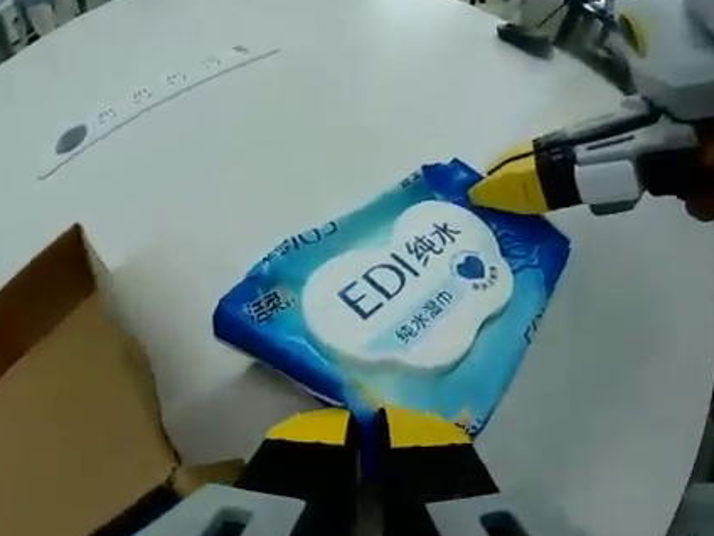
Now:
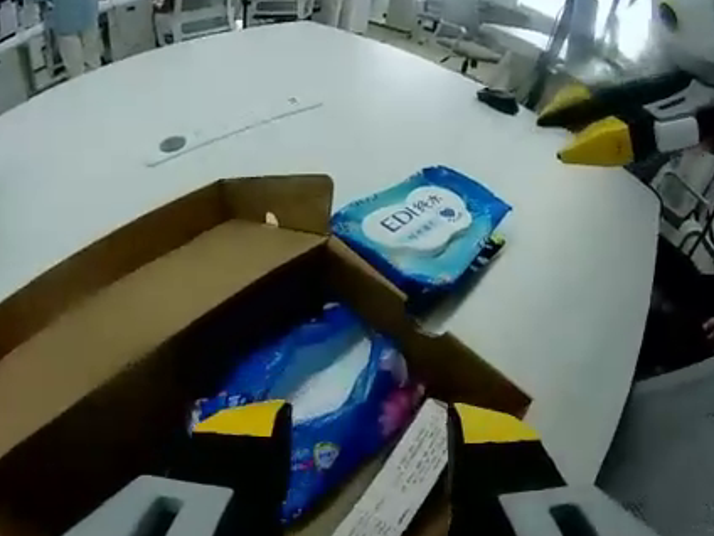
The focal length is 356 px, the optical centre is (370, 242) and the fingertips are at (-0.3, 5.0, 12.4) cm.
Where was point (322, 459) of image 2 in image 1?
out of view
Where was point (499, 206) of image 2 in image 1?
[555, 245]
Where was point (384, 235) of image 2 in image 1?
[348, 327]
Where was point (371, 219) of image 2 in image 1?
[321, 285]
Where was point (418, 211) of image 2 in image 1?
[416, 264]
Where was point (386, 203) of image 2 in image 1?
[353, 240]
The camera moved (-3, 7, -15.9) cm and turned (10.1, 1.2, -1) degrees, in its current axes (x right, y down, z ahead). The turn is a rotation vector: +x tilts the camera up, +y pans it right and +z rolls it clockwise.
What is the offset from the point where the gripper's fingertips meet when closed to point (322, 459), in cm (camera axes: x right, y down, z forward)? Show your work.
Match in image 1: out of view, so can't triangulate
Estimated depth ≈ 15.8 cm
Right of the camera ≈ -2.5 cm
Down from the camera ≈ 11.2 cm
Offset = (right, down, depth) - fingertips = (-2.5, 11.2, 15.8) - (-0.3, 5.0, 12.4) = (-2.2, 6.2, 3.4) cm
Between the fingers? no
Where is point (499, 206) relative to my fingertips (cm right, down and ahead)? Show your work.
Match in image 1: (555, 245)
Lens distortion: significant, but it mostly cancels in the depth
Corrected for the turn = (555, 245) rotated by (-10.1, -1.2, 1) degrees = (548, 311)
Disparity in y = 311 - 206 = 105 px
Pixels from centre = 311 - 242 = 69 px
Depth = (focal length · move down - pixels from centre · move ahead) / disparity = (356 · 7 - 69 · (-15.9)) / 105 = (2492 - (-1097.1)) / 105 = 3589.1 / 105 = 34.2 cm
Right of the camera ≈ 13.1 cm
Down from the camera ≈ -3.7 cm
Offset = (right, down, depth) - fingertips = (13.1, -3.7, 34.2) - (-0.3, 5.0, 12.4) = (13.4, -8.7, 21.8) cm
Between the fingers? no
